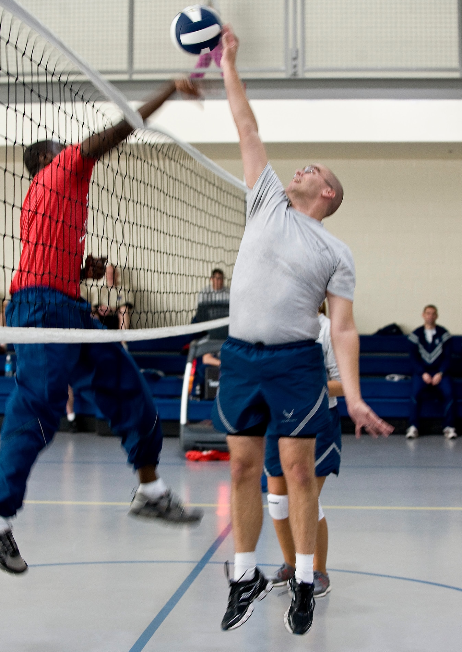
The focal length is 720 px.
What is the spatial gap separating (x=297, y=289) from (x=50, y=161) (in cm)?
116

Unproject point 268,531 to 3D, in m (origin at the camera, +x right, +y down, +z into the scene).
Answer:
(0.21, 1.17, 4.08)

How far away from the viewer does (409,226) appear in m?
9.99

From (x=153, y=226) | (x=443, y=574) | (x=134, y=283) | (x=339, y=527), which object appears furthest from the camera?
(x=134, y=283)

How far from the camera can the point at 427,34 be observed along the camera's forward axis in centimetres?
893

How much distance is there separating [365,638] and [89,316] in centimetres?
158

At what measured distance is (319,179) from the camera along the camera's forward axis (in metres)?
2.61

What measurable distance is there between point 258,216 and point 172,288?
6867 millimetres

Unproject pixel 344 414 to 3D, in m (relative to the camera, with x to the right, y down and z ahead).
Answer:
(1.37, 1.07, 8.68)

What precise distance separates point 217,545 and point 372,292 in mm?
6690

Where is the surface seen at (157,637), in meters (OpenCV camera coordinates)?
(-0.27, 1.12, 2.58)

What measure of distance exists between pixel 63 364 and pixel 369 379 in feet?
21.5

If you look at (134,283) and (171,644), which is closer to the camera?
(171,644)

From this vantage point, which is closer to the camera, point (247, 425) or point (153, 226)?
point (247, 425)

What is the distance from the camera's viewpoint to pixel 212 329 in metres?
7.61

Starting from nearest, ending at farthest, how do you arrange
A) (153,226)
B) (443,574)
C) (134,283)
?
(443,574), (153,226), (134,283)

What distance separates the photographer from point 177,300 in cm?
965

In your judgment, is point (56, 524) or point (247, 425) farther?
point (56, 524)

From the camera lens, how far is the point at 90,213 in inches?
367

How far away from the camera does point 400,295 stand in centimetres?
997

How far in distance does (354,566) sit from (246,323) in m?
1.62

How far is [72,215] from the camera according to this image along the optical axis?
8.94 feet

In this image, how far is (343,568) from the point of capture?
3.47 m
